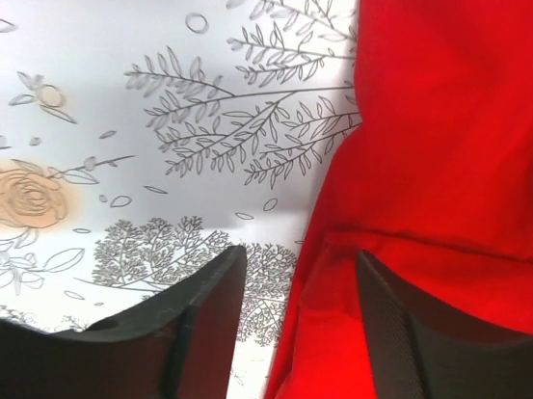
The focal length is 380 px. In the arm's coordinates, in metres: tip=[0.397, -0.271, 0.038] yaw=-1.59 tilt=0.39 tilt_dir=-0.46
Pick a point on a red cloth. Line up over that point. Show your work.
Red cloth: pixel (474, 179)
Where the gripper would land: (289, 228)
Error right in the picture ≈ 0.078 m
Error up in the picture ≈ 0.022 m
Picture right, in the arm's axes = (cos(yaw), sin(yaw)) = (cos(-1.59), sin(-1.59)) = (-0.019, -1.000)
Picture up, in the arm's axes = (-sin(yaw), cos(yaw)) = (1.000, -0.019)
Move = error right * picture right + error up * picture up = 0.078 * (-0.019, -1.000) + 0.022 * (1.000, -0.019) = (0.021, -0.078) m
Target = tip + move = (0.397, -0.271) + (0.021, -0.078) = (0.418, -0.349) m
Distance to move = sqrt(0.021^2 + (-0.078)^2) = 0.081 m
Already lined up (within 0.02 m)? 0.081 >= 0.02, so no
